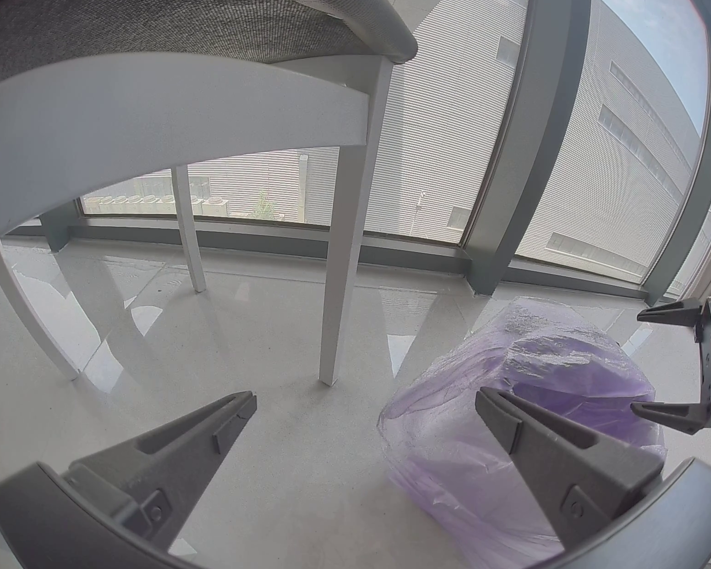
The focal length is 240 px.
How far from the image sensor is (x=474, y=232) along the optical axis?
2.151ft

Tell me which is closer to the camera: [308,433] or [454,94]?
[308,433]

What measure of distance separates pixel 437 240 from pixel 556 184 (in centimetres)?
46.0

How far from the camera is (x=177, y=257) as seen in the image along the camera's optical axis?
0.573m

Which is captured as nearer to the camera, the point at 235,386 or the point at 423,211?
the point at 235,386

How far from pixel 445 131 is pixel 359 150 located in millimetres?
515

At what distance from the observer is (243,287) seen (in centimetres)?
52.6

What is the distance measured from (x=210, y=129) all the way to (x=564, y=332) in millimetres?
280

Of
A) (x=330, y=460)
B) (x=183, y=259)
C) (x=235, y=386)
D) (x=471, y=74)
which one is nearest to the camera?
(x=330, y=460)

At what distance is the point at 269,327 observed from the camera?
451 mm

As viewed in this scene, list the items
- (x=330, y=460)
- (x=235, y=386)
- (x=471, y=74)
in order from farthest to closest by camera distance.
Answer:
(x=471, y=74)
(x=235, y=386)
(x=330, y=460)

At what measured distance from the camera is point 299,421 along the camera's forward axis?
32.0 cm

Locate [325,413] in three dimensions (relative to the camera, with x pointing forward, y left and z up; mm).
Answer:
(336, 46, -198)

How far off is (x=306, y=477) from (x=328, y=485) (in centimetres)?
3.2

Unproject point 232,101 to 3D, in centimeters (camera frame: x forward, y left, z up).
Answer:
(6.4, 4.4, 6.4)

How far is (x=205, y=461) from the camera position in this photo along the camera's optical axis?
0.184ft

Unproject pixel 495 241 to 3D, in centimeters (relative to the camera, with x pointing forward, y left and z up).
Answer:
(56.1, -37.0, 11.2)

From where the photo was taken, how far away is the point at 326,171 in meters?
0.588

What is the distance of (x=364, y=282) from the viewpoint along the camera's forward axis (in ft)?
2.016

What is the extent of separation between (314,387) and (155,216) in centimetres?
74.3

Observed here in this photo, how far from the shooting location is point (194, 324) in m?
0.420

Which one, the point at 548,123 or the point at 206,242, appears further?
the point at 206,242

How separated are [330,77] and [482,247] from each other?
61.3 cm
